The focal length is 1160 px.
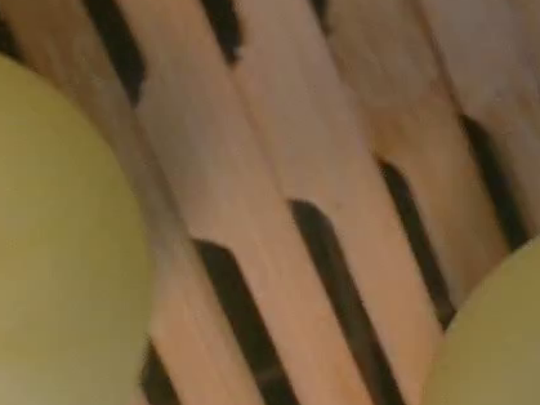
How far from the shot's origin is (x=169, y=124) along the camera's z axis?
6.28 inches

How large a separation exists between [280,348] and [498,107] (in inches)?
1.93

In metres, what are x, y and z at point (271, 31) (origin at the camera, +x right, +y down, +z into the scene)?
(0.000, -0.024, 0.163)

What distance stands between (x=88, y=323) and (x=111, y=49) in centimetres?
4.6

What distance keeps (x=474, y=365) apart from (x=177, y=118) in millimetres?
57

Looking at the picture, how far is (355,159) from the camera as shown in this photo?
169mm

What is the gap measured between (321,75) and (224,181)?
0.068 ft

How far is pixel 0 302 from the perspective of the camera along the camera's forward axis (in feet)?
0.393

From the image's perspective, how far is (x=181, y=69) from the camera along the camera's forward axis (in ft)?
0.523

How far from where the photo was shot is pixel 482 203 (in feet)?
0.579

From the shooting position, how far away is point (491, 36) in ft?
0.571

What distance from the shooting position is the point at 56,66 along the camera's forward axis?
0.153 m

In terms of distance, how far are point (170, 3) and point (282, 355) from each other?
0.053 meters

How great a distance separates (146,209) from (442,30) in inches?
2.02

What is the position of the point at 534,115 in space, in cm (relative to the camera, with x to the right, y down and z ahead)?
(4.0, -1.3, 17.7)

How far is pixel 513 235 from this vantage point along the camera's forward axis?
0.587 ft

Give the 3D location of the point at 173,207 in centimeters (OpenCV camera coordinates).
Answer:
(-1.3, 0.1, 16.1)

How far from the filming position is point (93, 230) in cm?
12.8
